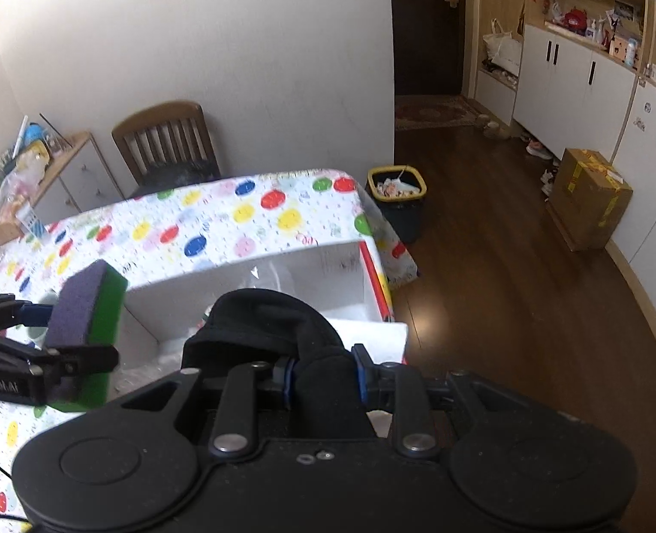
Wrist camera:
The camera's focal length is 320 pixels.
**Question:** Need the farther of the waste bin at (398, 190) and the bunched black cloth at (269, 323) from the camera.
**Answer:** the waste bin

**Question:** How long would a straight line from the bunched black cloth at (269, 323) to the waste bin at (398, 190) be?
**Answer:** 125.4 centimeters

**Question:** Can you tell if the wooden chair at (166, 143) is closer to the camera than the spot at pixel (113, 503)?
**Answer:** no

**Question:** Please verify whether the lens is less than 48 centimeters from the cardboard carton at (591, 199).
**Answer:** no

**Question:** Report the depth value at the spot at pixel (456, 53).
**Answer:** 220.0 centimeters

